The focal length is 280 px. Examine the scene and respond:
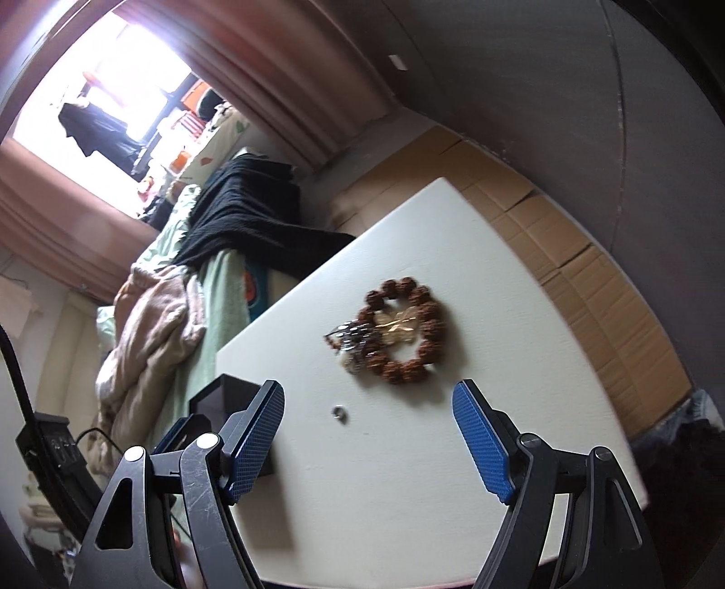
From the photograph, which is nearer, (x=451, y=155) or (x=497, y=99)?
(x=497, y=99)

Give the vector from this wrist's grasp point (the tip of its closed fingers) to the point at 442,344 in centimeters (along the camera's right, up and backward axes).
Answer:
(5.9, 1.1, -8.5)

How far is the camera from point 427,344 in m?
0.205

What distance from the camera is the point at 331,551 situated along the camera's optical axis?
184mm

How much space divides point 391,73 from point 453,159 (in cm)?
60.7

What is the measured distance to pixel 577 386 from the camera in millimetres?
139

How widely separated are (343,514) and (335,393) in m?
0.118

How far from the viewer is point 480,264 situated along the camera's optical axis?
0.717 ft

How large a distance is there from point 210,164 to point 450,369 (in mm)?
1741

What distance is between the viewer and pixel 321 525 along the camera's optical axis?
202 millimetres

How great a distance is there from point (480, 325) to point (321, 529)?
0.757 ft

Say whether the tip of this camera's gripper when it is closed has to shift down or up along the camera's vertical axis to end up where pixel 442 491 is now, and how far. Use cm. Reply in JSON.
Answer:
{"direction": "down", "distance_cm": 9.2}

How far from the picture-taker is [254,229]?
2.426ft

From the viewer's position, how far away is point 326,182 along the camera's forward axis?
1392 millimetres

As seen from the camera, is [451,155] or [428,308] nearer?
[428,308]

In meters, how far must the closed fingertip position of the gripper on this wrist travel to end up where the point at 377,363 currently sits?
0.098

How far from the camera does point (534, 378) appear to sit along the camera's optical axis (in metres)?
0.161

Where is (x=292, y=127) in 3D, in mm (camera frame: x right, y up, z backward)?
(-380, 959, -1185)

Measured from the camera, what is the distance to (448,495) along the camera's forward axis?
16.2 cm

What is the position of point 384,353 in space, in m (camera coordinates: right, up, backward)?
(0.016, -0.036, -0.242)

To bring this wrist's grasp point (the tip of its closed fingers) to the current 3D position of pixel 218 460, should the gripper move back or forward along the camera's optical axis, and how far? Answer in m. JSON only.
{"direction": "back", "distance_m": 0.061}

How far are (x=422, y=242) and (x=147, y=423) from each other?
76.2 cm

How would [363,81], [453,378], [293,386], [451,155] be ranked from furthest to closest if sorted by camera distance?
[363,81] → [451,155] → [293,386] → [453,378]

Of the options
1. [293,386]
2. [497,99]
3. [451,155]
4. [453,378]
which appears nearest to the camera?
[453,378]

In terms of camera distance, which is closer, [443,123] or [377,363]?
[377,363]

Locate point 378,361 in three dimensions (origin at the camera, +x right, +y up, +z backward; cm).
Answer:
(1.0, -4.0, -22.7)

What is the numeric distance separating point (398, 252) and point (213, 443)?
0.246m
